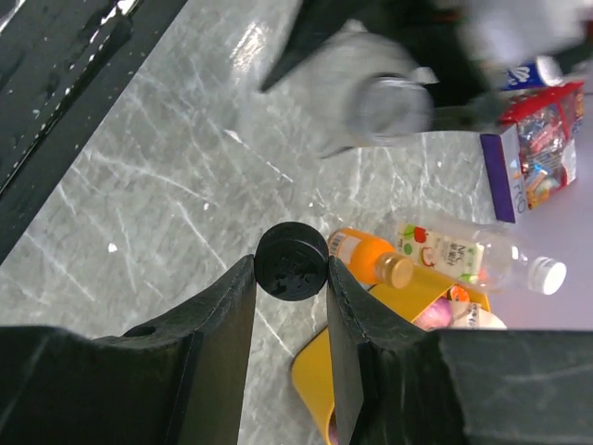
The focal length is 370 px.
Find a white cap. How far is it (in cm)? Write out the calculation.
Position in the image: (547, 273)
Edges: (529, 270), (562, 281)
Size in the image = √((562 - 529)² + (281 - 270)²) = 35 px
Actual size ≈ 4.0 cm
Depth = focal length × actual size / size in the image = 370 × 4.0 / 35 = 42.3 cm
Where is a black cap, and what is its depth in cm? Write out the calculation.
Position in the image: (293, 252)
Edges: (291, 222), (291, 300)
Size in the image = 300 - 222 = 78 px
Actual size ≈ 3.2 cm
Depth = focal length × actual size / size in the image = 370 × 3.2 / 78 = 15.2 cm
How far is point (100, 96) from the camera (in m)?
0.351
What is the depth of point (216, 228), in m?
0.431
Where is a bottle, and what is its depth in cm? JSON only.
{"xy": [369, 257], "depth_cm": 45.3}
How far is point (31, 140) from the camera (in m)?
0.325
